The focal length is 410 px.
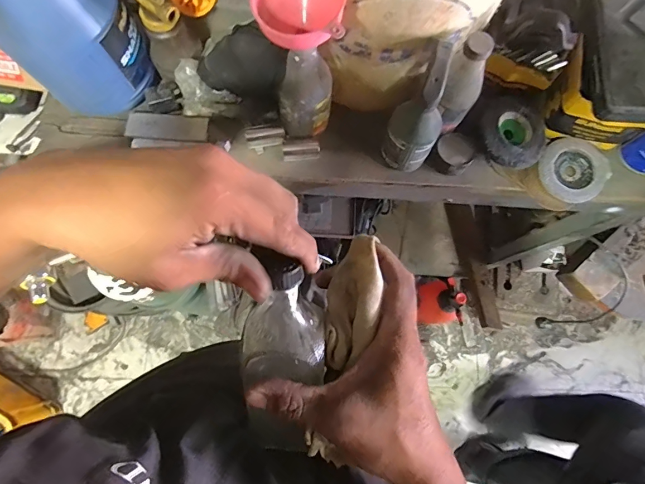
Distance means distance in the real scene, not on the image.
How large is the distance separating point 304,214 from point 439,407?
97.5cm

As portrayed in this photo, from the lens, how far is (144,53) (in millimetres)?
520

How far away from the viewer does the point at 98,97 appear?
514 millimetres

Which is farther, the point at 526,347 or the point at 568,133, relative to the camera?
the point at 526,347

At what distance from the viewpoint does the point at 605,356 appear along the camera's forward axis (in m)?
1.483

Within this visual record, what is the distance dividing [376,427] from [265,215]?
0.158 meters

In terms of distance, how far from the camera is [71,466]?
23.2 centimetres

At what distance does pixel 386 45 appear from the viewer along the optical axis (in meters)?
0.444

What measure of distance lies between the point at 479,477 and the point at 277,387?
1249 millimetres

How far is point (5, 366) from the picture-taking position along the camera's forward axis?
4.625 ft

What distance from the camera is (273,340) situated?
28.4cm

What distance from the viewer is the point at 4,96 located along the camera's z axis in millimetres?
811

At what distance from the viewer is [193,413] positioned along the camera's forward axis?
317 mm

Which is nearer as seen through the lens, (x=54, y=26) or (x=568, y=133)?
(x=54, y=26)

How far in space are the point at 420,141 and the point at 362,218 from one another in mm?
635

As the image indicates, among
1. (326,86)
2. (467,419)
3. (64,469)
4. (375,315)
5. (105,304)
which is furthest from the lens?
(467,419)

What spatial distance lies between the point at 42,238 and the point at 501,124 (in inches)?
20.91

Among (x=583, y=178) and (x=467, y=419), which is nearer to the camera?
(x=583, y=178)

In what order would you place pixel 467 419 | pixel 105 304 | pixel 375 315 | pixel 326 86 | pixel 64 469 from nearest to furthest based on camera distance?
pixel 64 469, pixel 375 315, pixel 326 86, pixel 105 304, pixel 467 419

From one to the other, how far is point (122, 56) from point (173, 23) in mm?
73

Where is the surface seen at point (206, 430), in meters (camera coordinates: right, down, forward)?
(-0.088, 0.143, 0.309)

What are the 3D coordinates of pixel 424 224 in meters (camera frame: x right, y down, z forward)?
(0.317, -0.053, 1.266)

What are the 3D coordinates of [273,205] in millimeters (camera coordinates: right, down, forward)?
(-29, -22, 244)
